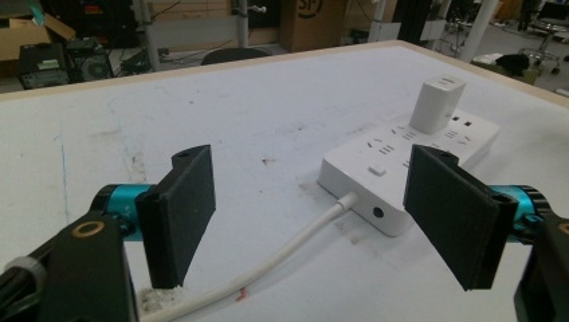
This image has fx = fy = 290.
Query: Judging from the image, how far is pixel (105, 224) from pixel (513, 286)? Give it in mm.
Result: 255mm
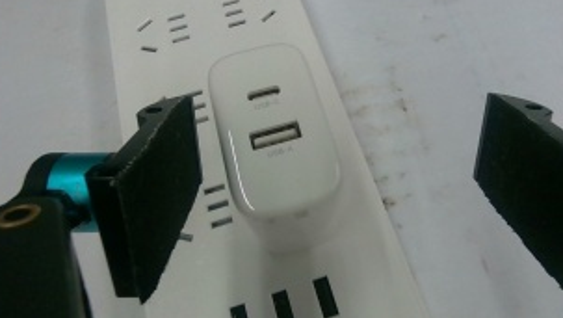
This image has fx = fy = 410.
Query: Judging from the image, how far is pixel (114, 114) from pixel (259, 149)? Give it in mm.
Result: 127mm
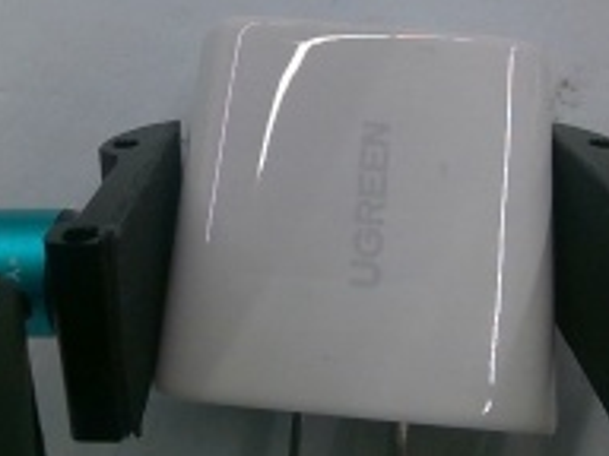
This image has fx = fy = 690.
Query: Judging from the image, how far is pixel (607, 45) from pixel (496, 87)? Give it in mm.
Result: 53mm
